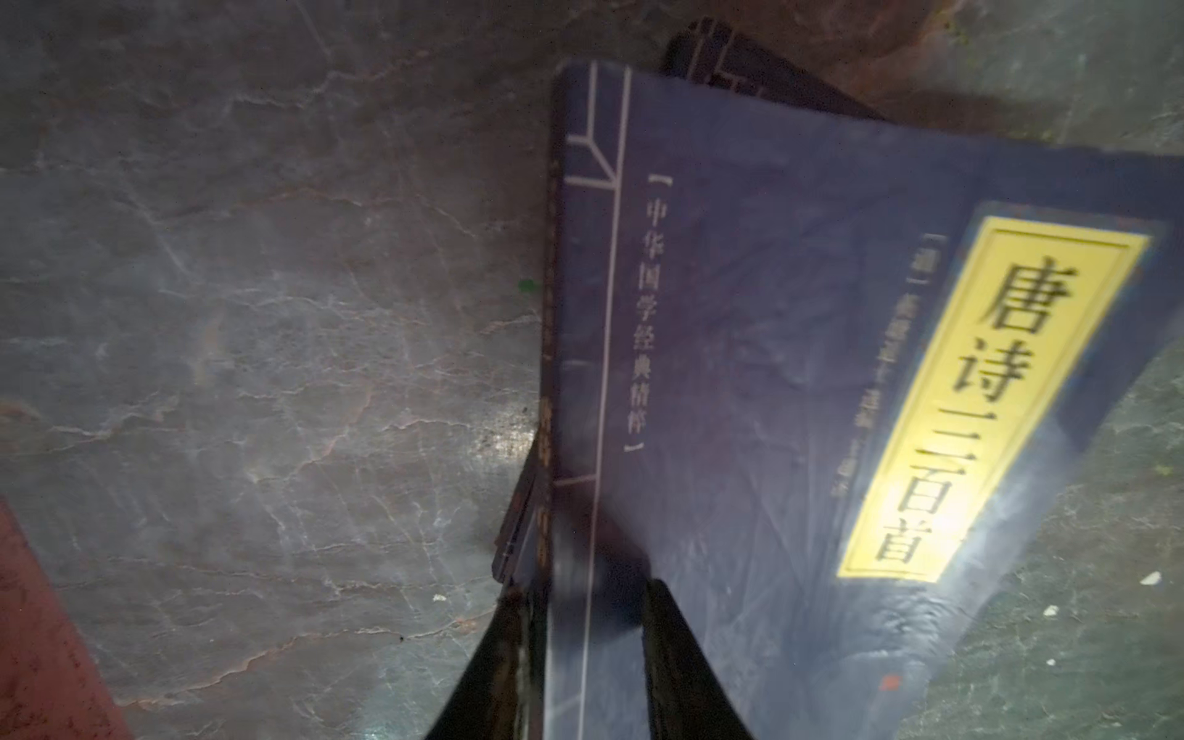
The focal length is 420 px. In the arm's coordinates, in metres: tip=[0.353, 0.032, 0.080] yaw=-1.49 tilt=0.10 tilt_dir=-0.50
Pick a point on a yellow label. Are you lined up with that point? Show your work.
Yellow label: at (1042, 279)
Spot straight below the gripper: (587, 601)
Gap right in the image ≈ 0.096 m
Gap up in the image ≈ 0.065 m
Image right, in the arm's axes = (cos(yaw), sin(yaw)) = (cos(-1.49), sin(-1.49)) = (0.081, -0.997)
Image up, in the arm's axes = (-sin(yaw), cos(yaw)) = (0.997, 0.081)
Move = gap right × image right + gap up × image up = 0.096 × (0.081, -0.997) + 0.065 × (0.997, 0.081) = (0.073, -0.090) m
New position = tip + move = (0.353, 0.032) + (0.073, -0.090) = (0.426, -0.058) m
Length of the move = √(0.073² + (-0.090)²) = 0.116 m
Lined up (within 0.02 m)? 0.116 ≥ 0.02, so no
